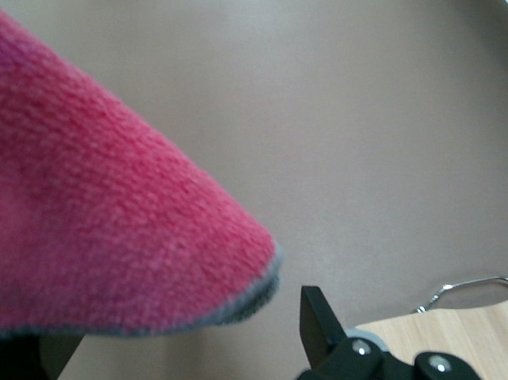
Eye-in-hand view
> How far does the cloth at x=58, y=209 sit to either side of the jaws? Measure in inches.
left by 1.3 inches
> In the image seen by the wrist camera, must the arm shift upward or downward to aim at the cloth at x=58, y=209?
up
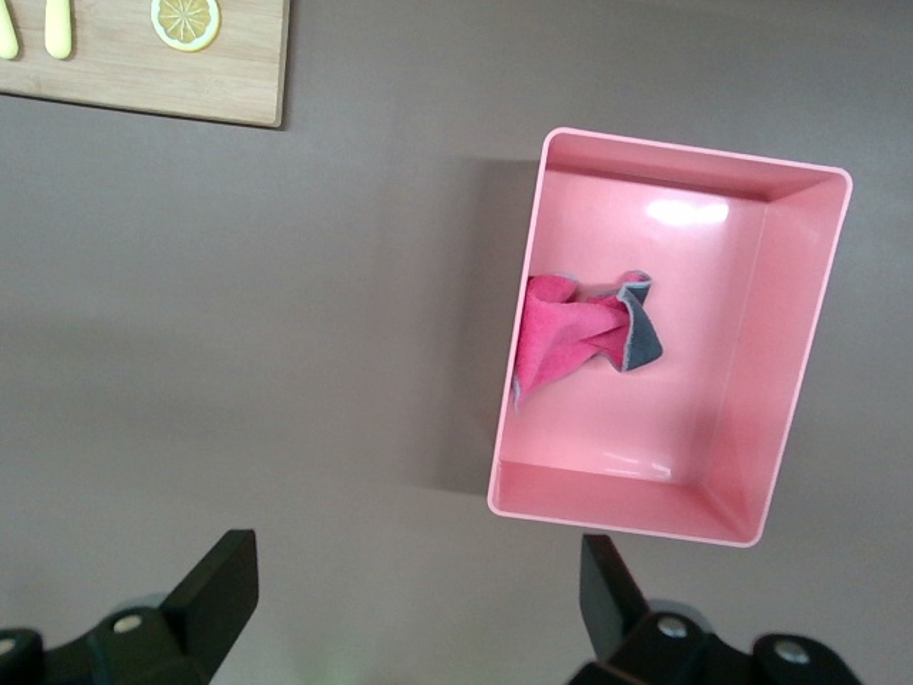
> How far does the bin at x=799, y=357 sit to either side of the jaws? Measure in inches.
right by 11.6 inches
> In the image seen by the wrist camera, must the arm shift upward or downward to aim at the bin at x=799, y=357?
up
